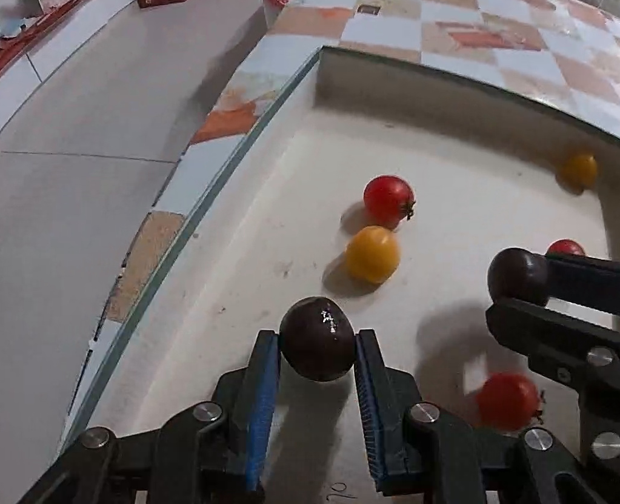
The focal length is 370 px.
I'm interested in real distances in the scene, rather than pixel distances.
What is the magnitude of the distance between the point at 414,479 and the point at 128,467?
0.061 metres

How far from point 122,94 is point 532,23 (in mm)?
1370

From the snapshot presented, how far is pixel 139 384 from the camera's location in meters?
0.124

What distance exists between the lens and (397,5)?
0.307 m

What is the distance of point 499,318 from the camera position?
11.2cm

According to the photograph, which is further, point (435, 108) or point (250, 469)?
point (435, 108)

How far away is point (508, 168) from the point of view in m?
0.186

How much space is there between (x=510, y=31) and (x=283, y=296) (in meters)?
0.339

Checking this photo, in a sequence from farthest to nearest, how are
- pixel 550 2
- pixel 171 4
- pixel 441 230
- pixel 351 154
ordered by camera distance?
pixel 171 4
pixel 550 2
pixel 351 154
pixel 441 230

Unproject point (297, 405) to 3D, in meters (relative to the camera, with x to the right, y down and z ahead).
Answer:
(-0.005, 0.056, 0.130)

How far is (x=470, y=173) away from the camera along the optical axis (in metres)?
0.186

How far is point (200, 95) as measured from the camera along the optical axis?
1162 millimetres

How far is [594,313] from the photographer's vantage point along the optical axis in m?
0.137

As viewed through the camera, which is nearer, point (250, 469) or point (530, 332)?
point (250, 469)

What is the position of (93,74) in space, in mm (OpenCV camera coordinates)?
(-964, -777, 1314)

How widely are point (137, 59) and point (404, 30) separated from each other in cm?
149.4

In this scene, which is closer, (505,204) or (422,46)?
(505,204)

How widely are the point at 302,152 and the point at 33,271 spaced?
39.87 inches

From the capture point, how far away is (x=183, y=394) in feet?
0.438

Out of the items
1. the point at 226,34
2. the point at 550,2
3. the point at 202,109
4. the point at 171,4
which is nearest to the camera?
the point at 550,2

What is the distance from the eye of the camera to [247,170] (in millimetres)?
166

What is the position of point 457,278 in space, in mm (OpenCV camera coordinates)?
(64, 12, 154)

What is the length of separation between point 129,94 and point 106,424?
1.413m
